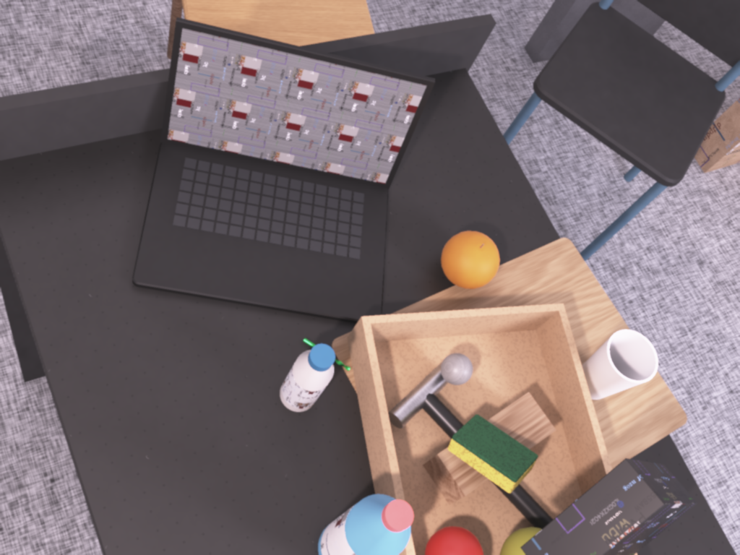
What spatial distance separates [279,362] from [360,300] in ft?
0.481

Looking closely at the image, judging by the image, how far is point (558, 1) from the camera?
2569 millimetres

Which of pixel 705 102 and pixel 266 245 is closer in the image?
pixel 266 245

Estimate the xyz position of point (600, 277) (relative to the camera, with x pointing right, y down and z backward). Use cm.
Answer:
(67.1, -0.1, -245.1)

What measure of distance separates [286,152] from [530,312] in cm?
41.3

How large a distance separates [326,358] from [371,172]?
366 mm

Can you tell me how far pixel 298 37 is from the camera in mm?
1924

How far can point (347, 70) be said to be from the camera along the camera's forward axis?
1.096 m

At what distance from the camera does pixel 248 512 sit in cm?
101.7

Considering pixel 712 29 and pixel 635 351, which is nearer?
pixel 635 351

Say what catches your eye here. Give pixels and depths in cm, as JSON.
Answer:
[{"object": "ball", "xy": [457, 368], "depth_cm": 110.1}, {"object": "bottle", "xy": [308, 378], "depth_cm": 99.4}]

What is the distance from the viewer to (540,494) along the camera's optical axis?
1.128 metres

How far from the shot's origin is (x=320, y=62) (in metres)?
1.086

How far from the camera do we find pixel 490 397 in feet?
3.840

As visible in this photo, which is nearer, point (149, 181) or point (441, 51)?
point (149, 181)

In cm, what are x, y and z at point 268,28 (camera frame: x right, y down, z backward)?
(-23.1, -56.6, -191.2)

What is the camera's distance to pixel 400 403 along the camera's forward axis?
110.7 centimetres

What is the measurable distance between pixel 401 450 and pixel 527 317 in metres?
0.261
